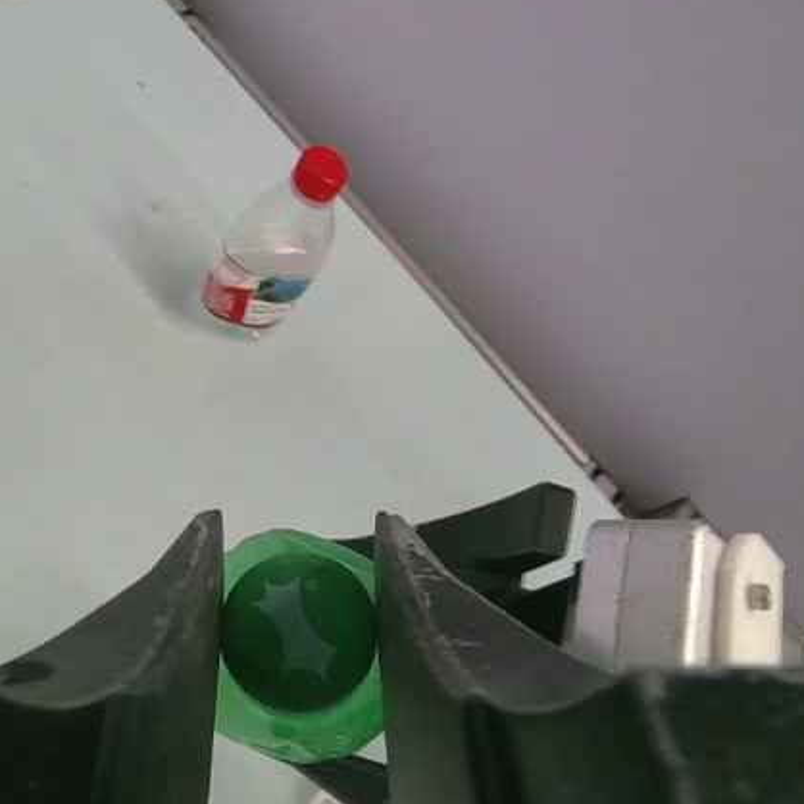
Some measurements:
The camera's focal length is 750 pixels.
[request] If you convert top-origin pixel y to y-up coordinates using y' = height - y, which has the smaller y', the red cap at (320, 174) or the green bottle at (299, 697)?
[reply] The green bottle.
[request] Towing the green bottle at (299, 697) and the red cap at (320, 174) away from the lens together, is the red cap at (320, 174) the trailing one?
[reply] No.
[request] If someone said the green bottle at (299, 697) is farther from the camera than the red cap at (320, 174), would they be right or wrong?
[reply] Wrong.
